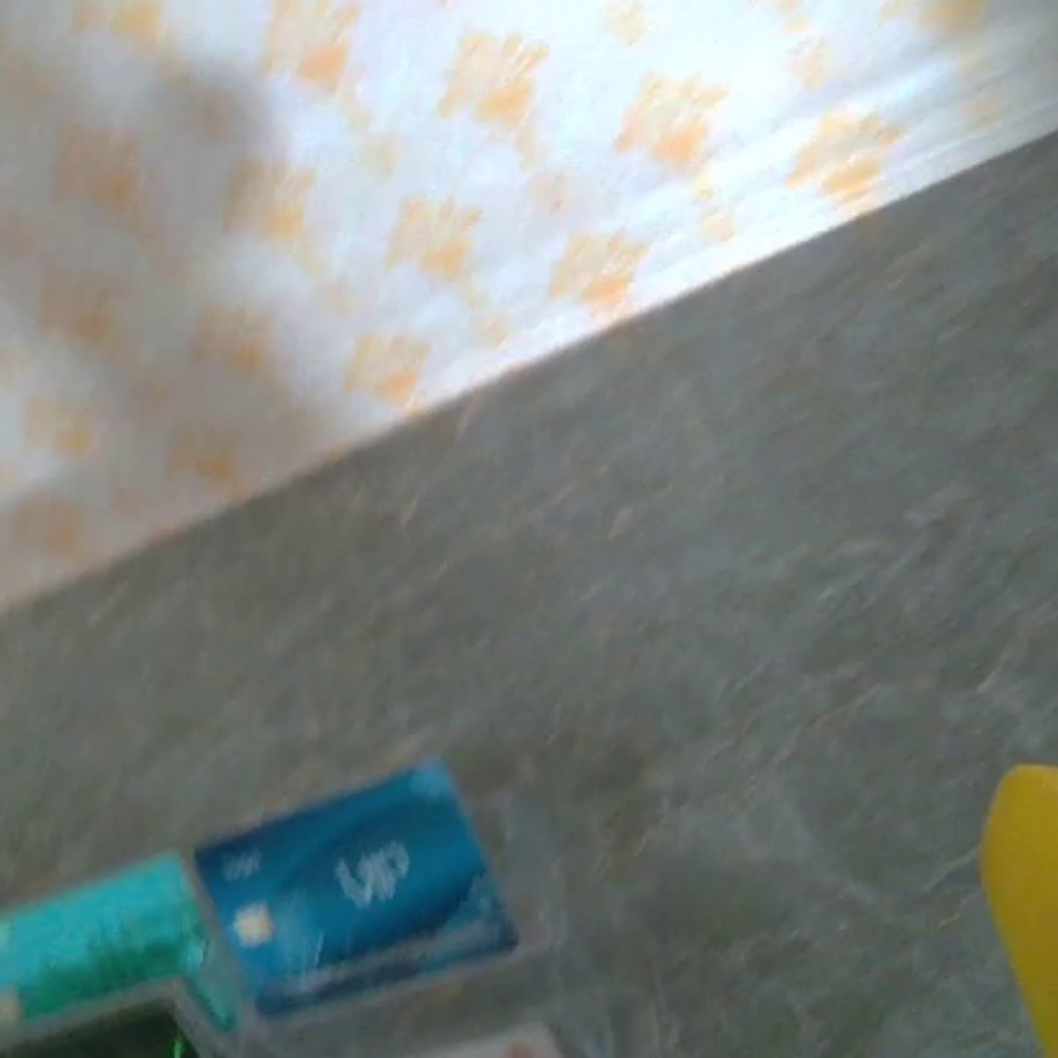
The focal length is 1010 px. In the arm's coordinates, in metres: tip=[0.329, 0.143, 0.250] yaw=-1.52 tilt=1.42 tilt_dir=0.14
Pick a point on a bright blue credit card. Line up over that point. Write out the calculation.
Bright blue credit card: pixel (355, 889)
Where the gripper would land: below the image
Error right in the image ~ -0.122 m
Error up in the image ~ 0.096 m
Image right, in the arm's axes = (cos(yaw), sin(yaw)) = (cos(-1.52), sin(-1.52)) = (0.051, -0.999)
Image up, in the arm's axes = (-sin(yaw), cos(yaw)) = (0.999, 0.051)
Move = error right * image right + error up * image up = -0.122 * (0.051, -0.999) + 0.096 * (0.999, 0.051) = (0.090, 0.127) m
Target = tip + move = (0.329, 0.143) + (0.090, 0.127) = (0.419, 0.270) m
Length of the move = sqrt(0.090**2 + 0.127**2) = 0.156 m
Already lined up (within 0.02 m)? 0.156 >= 0.02, so no
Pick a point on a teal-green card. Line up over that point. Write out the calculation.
Teal-green card: pixel (88, 941)
Where the gripper would land: below the image
Error right in the image ~ -0.214 m
Error up in the image ~ 0.101 m
Image right, in the arm's axes = (cos(yaw), sin(yaw)) = (cos(-1.52), sin(-1.52)) = (0.051, -0.999)
Image up, in the arm's axes = (-sin(yaw), cos(yaw)) = (0.999, 0.051)
Move = error right * image right + error up * image up = -0.214 * (0.051, -0.999) + 0.101 * (0.999, 0.051) = (0.090, 0.219) m
Target = tip + move = (0.329, 0.143) + (0.090, 0.219) = (0.419, 0.362) m
Length of the move = sqrt(0.090**2 + 0.219**2) = 0.237 m
Already lined up (within 0.02 m)? 0.237 >= 0.02, so no
